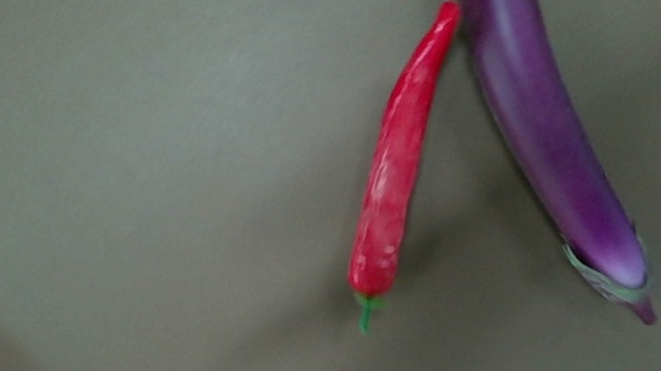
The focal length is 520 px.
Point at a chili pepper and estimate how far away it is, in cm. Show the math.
Location: (393, 176)
Edges: (362, 306), (431, 26)
Size in the image = sqrt((431 - 362)^2 + (306 - 26)^2) = 288 px
Actual size ≈ 16.3 cm
Distance from the camera = focal length * actual size / size in the image = 520 * 16.3 / 288 = 29.4 cm
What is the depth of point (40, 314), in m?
0.320
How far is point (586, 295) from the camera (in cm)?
33.4
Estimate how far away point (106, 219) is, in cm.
30.7
